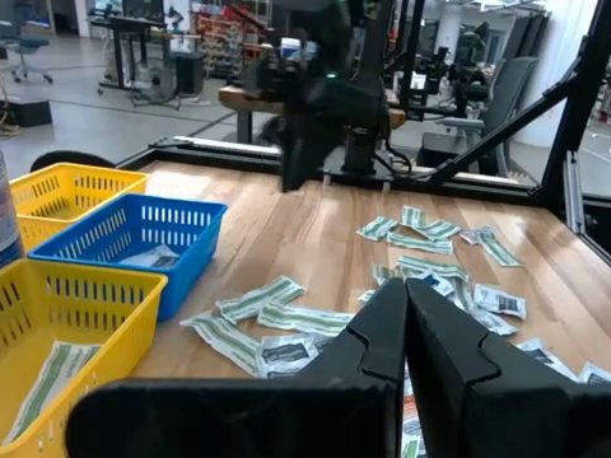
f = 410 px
Is the strip of image to the left of the yellow bin at <42, 303> wider than the strip to its right? Answer: no
If the yellow bin at <42, 303> is the target, which direction of camera turn would correct the aim, right or left? Answer: left
